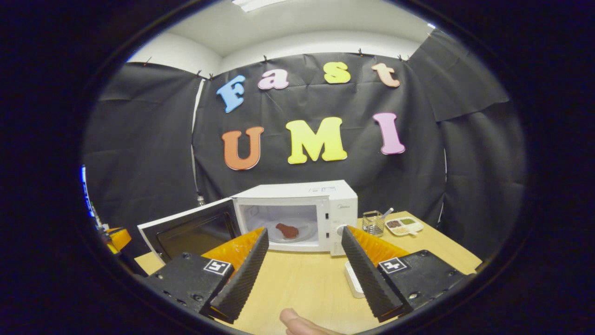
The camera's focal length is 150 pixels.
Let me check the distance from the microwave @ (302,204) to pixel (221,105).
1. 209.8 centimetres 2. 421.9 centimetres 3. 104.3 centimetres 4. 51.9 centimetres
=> 3.
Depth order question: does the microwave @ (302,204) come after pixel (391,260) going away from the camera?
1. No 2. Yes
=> 2.
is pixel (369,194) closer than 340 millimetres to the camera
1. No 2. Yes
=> 1.
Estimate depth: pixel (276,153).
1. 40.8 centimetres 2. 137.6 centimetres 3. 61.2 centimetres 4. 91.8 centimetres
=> 4.
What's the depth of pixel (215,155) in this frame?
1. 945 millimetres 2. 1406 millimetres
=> 1.
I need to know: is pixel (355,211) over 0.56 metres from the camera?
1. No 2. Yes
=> 1.
